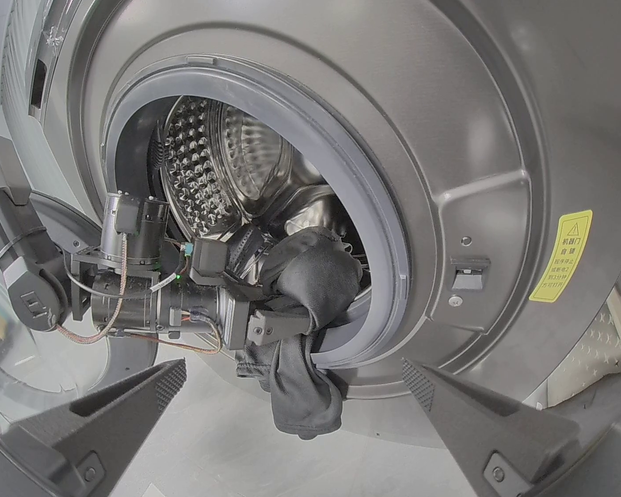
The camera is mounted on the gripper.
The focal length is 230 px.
**Give the 3D distance separating the surface at (464, 225) and the grey door seal at (387, 261). Answer in a sentence.**
The surface at (464, 225) and the grey door seal at (387, 261) are 4.3 centimetres apart.

**Estimate the camera's range to the grey door seal at (387, 261). Answer in a sentence.**
By my estimate, the grey door seal at (387, 261) is 12.2 centimetres from the camera.

**Estimate the distance from the camera to the surface at (235, 216). Answer in a sentence.**
The z-distance from the camera to the surface at (235, 216) is 54.0 centimetres.

**what is distance of the surface at (377, 99) to the camera
Answer in a sentence.**
The distance from the camera to the surface at (377, 99) comes out to 8.3 centimetres.

